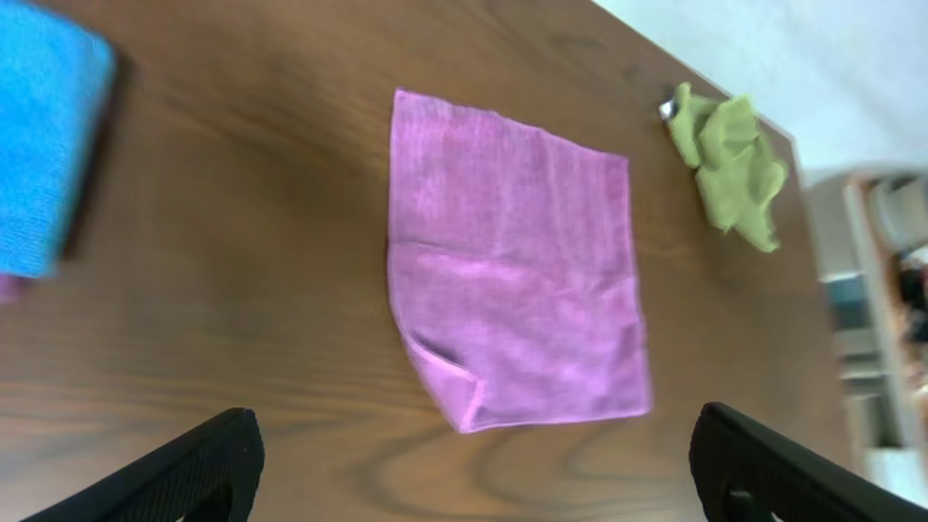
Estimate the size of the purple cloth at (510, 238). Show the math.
Real size ≈ 29.2 cm
Opposite edges: (499, 116), (527, 422)
Size in the image = √((527 − 499)² + (422 − 116)²) = 307 px
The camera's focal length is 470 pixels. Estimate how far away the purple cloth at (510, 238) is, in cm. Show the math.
Depth = focal length × real size ÷ size in the image = 470 × 29.2 ÷ 307 = 44.7 cm
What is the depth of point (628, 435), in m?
0.481
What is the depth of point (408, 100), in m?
0.409
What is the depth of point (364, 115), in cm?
38.2
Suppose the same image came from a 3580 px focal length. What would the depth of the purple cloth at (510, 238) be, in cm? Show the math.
Depth = focal length × real size ÷ size in the image = 3580 × 29.2 ÷ 307 = 340.5 cm
